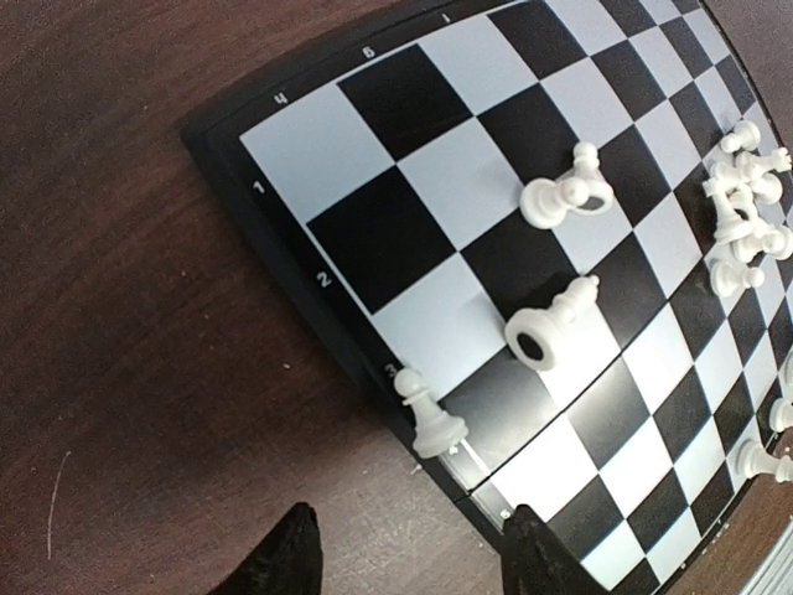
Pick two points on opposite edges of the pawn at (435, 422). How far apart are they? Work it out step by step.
Real size ≈ 2.2 cm
Edges: (421, 376), (445, 453)
Size in pixels = √((445 - 421)² + (453 - 376)²) = 81 px
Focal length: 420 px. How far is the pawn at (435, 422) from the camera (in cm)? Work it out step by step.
Distance = focal length · real size / size in pixels = 420 · 2.2 / 81 = 11.4 cm
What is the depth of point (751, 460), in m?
0.152
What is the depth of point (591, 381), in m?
0.133
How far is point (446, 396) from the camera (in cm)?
12.1
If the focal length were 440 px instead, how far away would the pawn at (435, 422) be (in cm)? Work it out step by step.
Distance = focal length · real size / size in pixels = 440 · 2.2 / 81 = 12.0 cm
